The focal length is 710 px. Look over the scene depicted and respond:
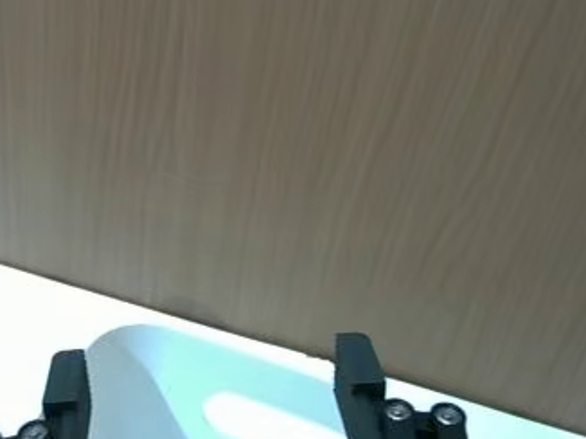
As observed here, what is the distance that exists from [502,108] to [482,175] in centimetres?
4.3

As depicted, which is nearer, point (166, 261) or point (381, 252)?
point (381, 252)

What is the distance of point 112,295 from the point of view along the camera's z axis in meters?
0.532

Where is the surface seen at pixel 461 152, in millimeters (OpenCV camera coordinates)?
(95, -39, 419)

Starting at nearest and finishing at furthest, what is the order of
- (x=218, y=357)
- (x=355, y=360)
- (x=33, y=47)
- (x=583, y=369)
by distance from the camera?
1. (x=355, y=360)
2. (x=218, y=357)
3. (x=33, y=47)
4. (x=583, y=369)

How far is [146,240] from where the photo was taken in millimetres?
495

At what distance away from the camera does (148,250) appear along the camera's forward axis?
500mm

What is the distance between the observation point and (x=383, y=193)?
44.3cm

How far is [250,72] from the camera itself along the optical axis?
0.412 m

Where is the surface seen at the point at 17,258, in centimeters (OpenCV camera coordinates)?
(-21.2, 3.1, 52.8)

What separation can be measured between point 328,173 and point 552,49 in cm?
14.2

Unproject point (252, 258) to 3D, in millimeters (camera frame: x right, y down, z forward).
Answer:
(-28, 26, 489)

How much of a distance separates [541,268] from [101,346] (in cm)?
26.7

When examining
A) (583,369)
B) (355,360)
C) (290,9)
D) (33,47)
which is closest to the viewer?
(355,360)

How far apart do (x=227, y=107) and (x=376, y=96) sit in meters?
0.089

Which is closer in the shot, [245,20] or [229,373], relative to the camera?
[229,373]

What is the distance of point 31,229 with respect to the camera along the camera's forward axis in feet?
1.671

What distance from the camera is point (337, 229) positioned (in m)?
0.463

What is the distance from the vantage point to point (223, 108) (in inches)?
16.83

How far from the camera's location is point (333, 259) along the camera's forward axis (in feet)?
1.567

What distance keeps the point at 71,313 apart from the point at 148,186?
0.119 metres

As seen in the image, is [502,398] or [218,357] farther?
[502,398]

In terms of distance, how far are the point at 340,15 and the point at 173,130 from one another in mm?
129
